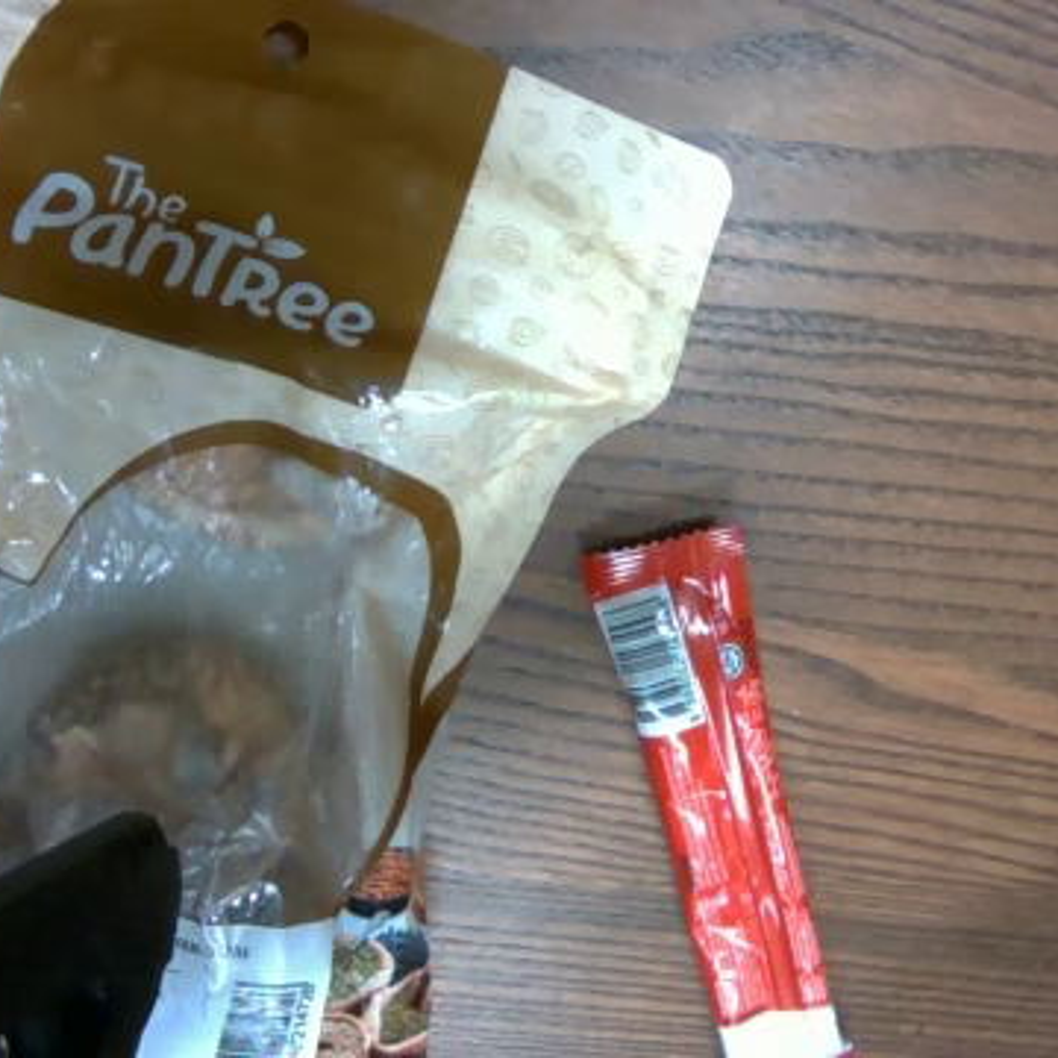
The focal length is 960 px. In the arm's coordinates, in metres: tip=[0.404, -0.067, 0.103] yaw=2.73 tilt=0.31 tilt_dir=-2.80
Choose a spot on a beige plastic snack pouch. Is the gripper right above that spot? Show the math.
Beige plastic snack pouch: at (213, 277)
Spot straight below the gripper: (538, 567)
Offset right in the image ≈ -0.052 m
Offset up in the image ≈ 0.057 m
Image right, in the arm's axes = (cos(yaw), sin(yaw)) = (cos(2.73), sin(2.73)) = (-0.916, 0.400)
Image up, in the arm's axes = (-sin(yaw), cos(yaw)) = (-0.400, -0.916)
Move = offset right × image right + offset up × image up = -0.052 × (-0.916, 0.400) + 0.057 × (-0.400, -0.916) = (0.025, -0.073) m
Goal = tip + move = (0.404, -0.067) + (0.025, -0.073) = (0.429, -0.140) m
Length of the move = √(0.025² + (-0.073)²) = 0.077 m
Lined up (within 0.02 m)? 0.077 ≥ 0.02, so no
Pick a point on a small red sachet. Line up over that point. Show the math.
Small red sachet: at (671, 592)
Spot straight below the gripper: (538, 567)
Offset right in the image ≈ 0.027 m
Offset up in the image ≈ -0.005 m
Image right, in the arm's axes = (cos(yaw), sin(yaw)) = (cos(2.73), sin(2.73)) = (-0.916, 0.400)
Image up, in the arm's axes = (-sin(yaw), cos(yaw)) = (-0.400, -0.916)
Move = offset right × image right + offset up × image up = 0.027 × (-0.916, 0.400) + (-0.005) × (-0.400, -0.916) = (-0.023, 0.015) m
Goal = tip + move = (0.404, -0.067) + (-0.023, 0.015) = (0.381, -0.052) m
Length of the move = √((-0.023)² + 0.015²) = 0.027 m
Lined up before the move (within 0.02 m)? 0.027 ≥ 0.02, so no
